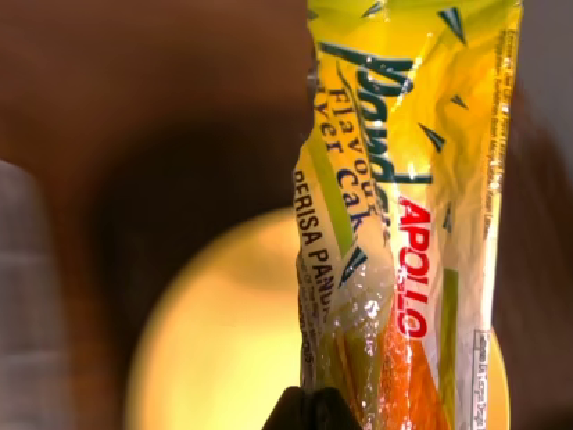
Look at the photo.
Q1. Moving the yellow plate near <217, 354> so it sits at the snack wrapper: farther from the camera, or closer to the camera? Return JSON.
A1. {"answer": "closer"}

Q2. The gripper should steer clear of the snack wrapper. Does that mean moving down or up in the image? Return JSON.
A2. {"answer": "down"}

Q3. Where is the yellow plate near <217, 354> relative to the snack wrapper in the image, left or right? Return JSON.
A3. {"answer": "left"}

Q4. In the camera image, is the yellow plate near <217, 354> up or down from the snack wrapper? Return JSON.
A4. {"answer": "down"}

